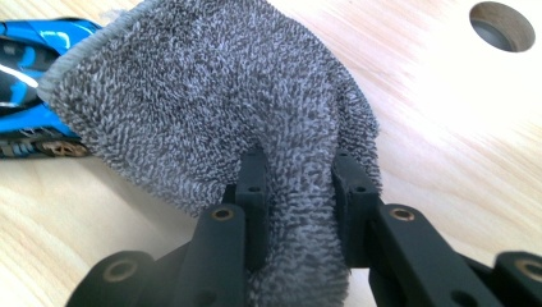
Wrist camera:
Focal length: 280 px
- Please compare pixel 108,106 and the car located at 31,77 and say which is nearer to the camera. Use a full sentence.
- Of pixel 108,106 and the car located at 31,77, the lower depth value goes to pixel 108,106.
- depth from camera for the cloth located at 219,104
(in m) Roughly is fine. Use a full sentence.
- The camera is separated from the cloth located at 219,104 by 0.11 metres.
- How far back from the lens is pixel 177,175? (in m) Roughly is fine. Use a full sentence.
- As far as I can tell, pixel 177,175 is 0.10 metres from the camera.
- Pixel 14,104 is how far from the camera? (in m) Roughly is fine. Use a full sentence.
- Seen from the camera, pixel 14,104 lies at a depth of 0.12 metres.
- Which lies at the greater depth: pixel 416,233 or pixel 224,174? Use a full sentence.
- Between pixel 224,174 and pixel 416,233, the one that lies farther from the camera is pixel 224,174.
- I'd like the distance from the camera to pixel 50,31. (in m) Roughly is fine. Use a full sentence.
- The estimated depth of pixel 50,31 from the camera is 0.13 metres.
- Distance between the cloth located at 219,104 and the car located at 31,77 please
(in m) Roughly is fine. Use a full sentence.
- The straight-line distance between the cloth located at 219,104 and the car located at 31,77 is 0.09 metres.
